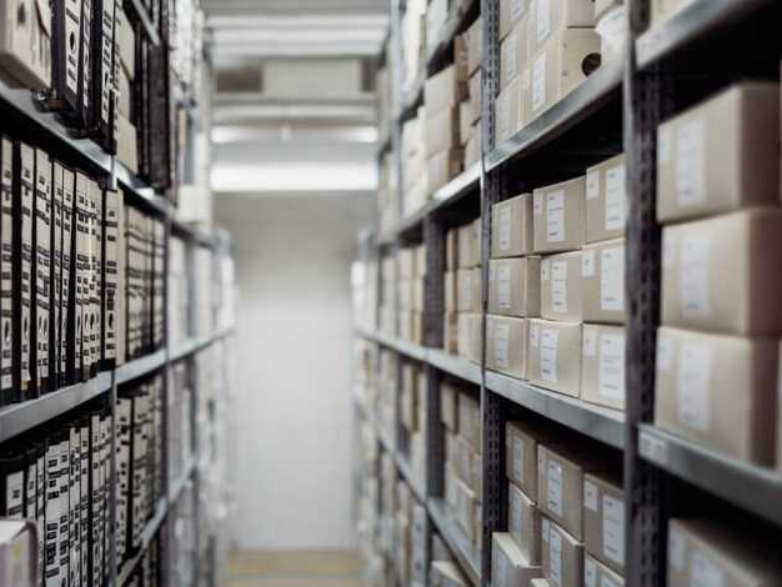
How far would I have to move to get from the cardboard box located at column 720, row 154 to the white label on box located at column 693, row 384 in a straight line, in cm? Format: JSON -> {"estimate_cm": 21.5}
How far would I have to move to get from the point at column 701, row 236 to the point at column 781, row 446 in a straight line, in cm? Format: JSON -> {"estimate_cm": 21.8}
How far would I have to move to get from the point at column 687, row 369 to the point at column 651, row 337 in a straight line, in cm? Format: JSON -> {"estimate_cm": 9.4}
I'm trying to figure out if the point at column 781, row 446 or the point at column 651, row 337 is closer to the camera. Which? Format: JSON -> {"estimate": "point at column 781, row 446"}
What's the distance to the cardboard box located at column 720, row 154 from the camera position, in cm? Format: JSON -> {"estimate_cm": 113.3}
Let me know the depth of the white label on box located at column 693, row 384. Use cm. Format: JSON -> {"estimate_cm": 116.7}
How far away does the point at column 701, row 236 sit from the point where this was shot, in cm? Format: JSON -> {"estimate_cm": 116.3}
